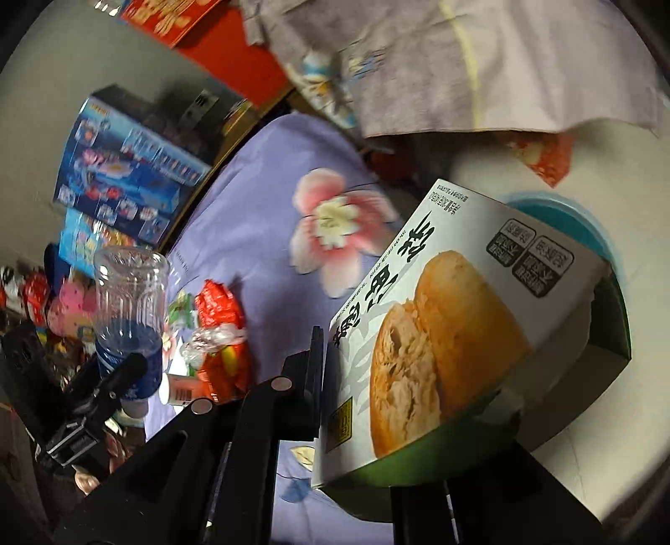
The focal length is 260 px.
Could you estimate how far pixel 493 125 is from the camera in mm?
327

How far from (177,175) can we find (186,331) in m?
0.511

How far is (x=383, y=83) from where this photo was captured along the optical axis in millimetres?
383

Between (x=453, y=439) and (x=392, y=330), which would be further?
(x=392, y=330)

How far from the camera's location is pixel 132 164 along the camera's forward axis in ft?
1.867

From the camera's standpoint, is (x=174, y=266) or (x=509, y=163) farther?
(x=509, y=163)

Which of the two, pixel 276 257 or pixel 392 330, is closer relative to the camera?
pixel 392 330

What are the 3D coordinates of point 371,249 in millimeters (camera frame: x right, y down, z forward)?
(39, -20, 245)

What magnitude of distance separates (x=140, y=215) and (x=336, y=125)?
72.3 cm

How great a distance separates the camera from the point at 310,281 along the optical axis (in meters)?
0.294

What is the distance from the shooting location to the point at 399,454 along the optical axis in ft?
0.155

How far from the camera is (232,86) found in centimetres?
58.1

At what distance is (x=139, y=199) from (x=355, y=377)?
918mm

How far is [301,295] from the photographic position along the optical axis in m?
0.296

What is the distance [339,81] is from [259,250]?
19.84 inches

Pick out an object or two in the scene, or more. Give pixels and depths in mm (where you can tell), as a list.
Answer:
- small white tube [184, 390]: 299 mm
- teal bin [586, 226]

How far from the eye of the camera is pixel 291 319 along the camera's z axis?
0.970ft

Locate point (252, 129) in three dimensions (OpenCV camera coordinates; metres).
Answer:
(-0.228, -0.410, 0.647)
